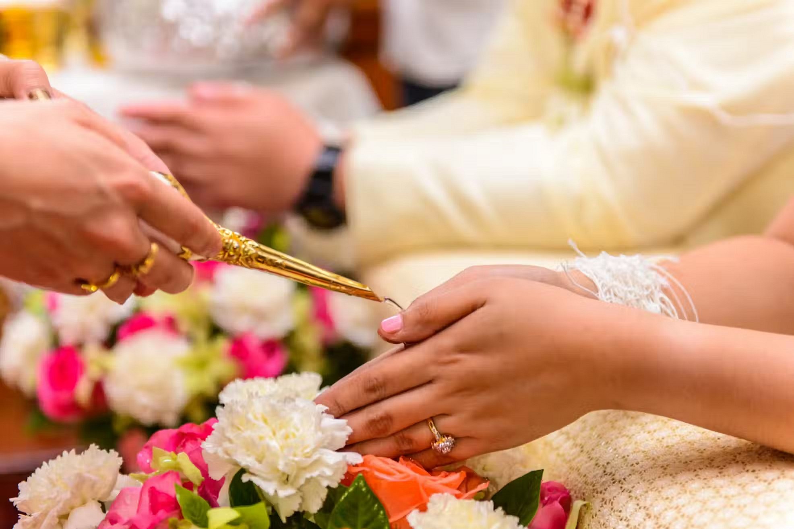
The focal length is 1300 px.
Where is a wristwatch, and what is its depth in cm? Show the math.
Pixel: (321, 194)
Edges: (318, 228), (327, 145)
Span in the image = √((327 - 318)² + (228 - 145)²) = 83 px
True span ≈ 6.6 cm
Depth = focal length × true span / span in the image = 1300 × 6.6 / 83 = 103.4 cm
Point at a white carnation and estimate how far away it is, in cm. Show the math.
Pixel: (280, 449)
Edges: (214, 431), (345, 469)
Span in the image = √((345 - 214)² + (469 - 431)²) = 136 px
True span ≈ 6.0 cm
Depth = focal length × true span / span in the image = 1300 × 6.0 / 136 = 57.4 cm
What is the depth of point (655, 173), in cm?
86.1
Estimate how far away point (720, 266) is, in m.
0.691
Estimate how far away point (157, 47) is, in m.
1.242
